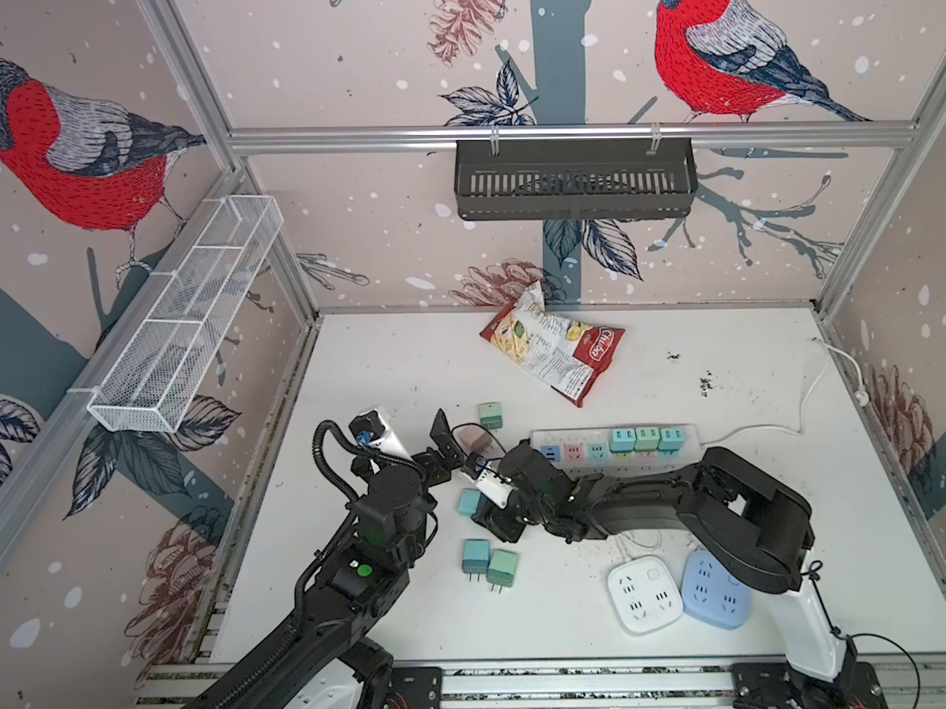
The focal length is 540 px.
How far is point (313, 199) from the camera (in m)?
1.069
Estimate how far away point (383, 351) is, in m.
1.157
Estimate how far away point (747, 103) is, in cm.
93.1
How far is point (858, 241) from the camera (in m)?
1.114
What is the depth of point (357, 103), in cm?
92.3
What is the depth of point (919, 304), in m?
0.938
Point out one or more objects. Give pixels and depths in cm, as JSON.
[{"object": "green plug adapter front", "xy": [503, 565], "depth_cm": 84.9}, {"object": "power strip white cable", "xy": [861, 396], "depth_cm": 111.4}, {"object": "white square power socket", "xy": [645, 597], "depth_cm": 80.9}, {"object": "black hanging wire basket", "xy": [645, 176], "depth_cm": 95.4}, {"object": "white wire mesh shelf", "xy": [229, 237], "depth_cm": 92.1}, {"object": "red white chips bag", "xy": [572, 357], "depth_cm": 108.5}]
